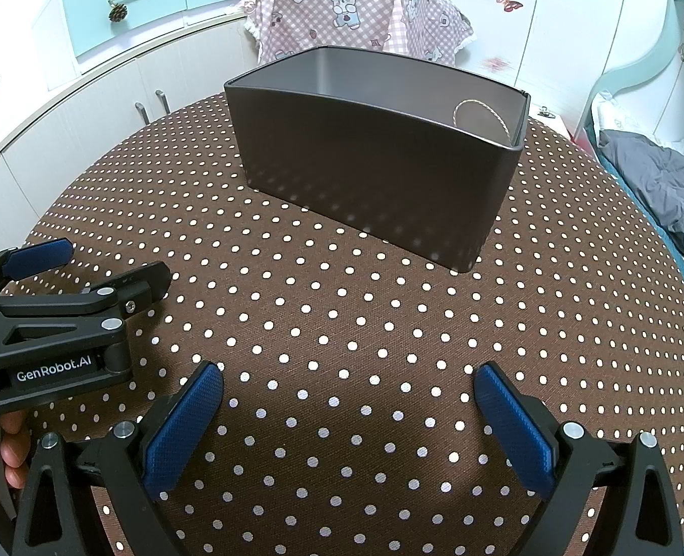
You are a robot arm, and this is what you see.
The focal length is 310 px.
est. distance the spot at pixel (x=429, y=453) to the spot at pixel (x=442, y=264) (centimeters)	8.5
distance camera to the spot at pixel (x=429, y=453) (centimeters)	8.9
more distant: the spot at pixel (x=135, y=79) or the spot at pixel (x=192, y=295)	spot at pixel (x=135, y=79)
